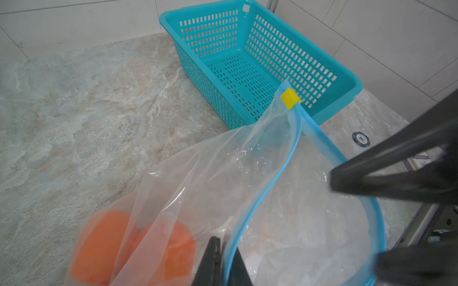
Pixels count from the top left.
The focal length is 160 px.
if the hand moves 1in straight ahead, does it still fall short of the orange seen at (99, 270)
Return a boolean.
true

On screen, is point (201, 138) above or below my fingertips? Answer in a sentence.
Point (201, 138) appears above the fingertips in the 2D image.

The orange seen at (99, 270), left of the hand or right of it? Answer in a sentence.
To grasp the orange seen at (99, 270), the jaws have to slide left.

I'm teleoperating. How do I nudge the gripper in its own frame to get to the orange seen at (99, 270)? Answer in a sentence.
The hand-frame displacement from the fingertips to the orange seen at (99, 270) is 5.5in left, 4.3in down and 1.7in forward.

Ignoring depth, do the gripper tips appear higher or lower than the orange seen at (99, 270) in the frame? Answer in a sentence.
In the frame, the gripper tips appear higher than the orange seen at (99, 270).

